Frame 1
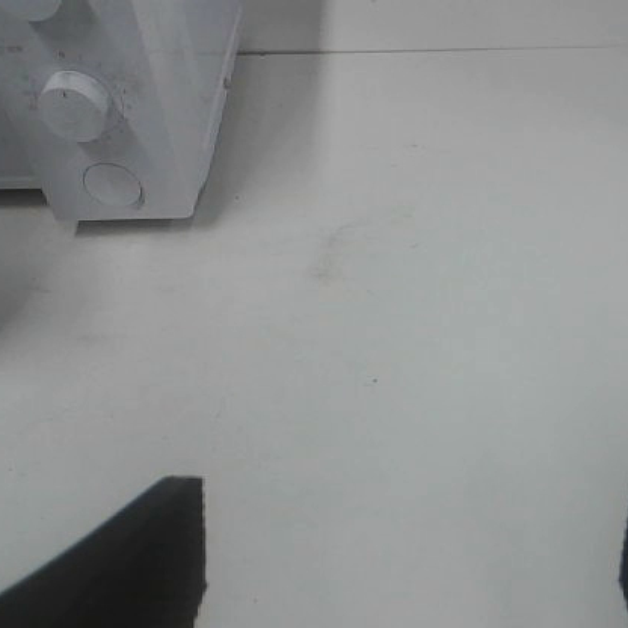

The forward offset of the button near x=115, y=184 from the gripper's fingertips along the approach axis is 393 mm.
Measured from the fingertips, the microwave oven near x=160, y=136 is 406 mm away.
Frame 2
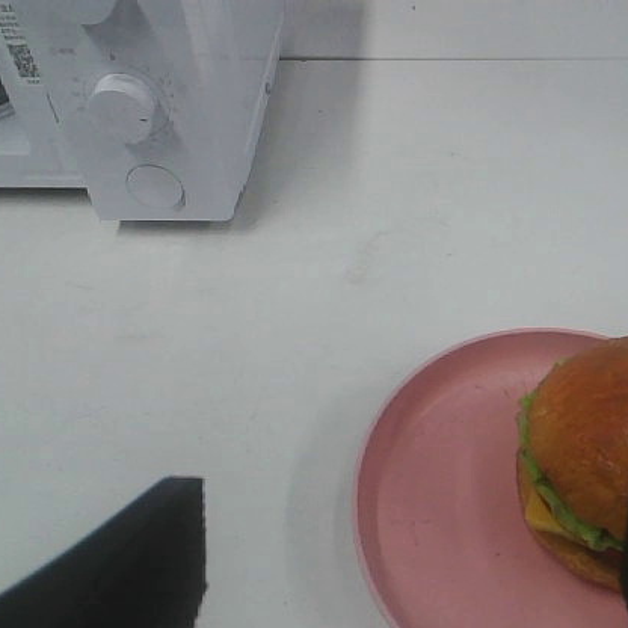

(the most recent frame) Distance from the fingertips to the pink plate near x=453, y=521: 266 mm.
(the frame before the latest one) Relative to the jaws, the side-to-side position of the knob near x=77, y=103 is 182 mm to the left.
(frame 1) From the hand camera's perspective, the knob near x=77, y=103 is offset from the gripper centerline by 40 mm up.
